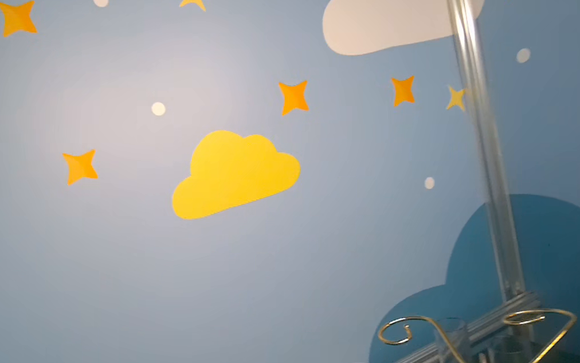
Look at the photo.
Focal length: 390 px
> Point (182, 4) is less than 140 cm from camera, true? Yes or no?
yes
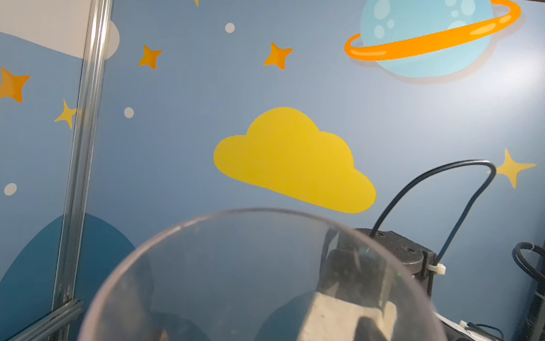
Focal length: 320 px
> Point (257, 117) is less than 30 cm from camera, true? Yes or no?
no
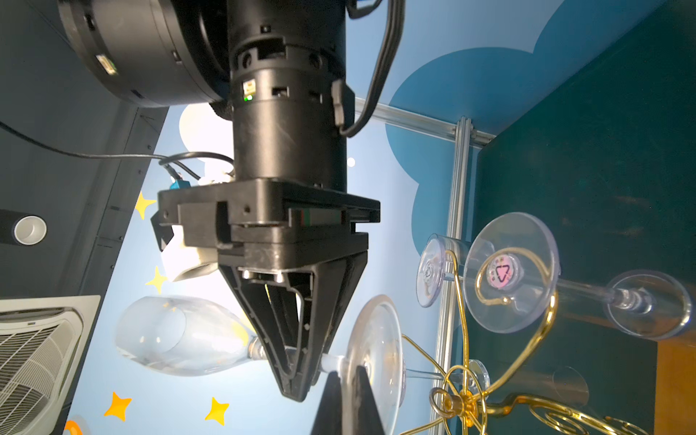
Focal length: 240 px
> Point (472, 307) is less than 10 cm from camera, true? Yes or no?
no
